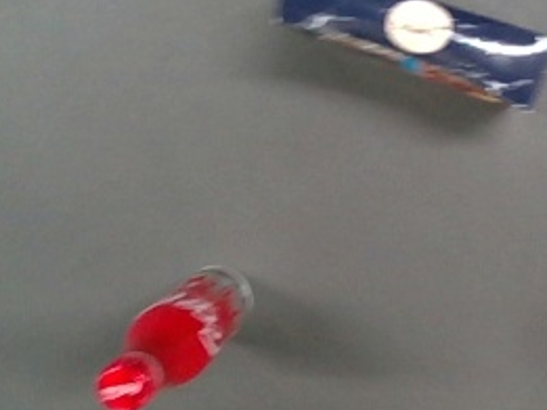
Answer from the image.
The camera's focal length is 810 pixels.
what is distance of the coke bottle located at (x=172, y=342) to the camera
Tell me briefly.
About 49.2 cm from the camera.
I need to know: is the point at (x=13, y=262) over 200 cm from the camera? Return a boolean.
false
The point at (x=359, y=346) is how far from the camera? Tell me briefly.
Estimated at 60.8 cm.
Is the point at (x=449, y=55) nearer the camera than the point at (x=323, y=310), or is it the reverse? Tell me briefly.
The point at (x=449, y=55) is closest.
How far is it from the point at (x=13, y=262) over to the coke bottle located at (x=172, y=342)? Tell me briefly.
Around 20.7 cm, point to point.
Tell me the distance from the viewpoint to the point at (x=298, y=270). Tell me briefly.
It's about 60.8 cm away.
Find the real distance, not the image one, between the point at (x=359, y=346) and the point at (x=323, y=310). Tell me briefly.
~3.8 cm
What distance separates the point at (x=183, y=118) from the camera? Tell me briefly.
The depth is 60.9 cm.
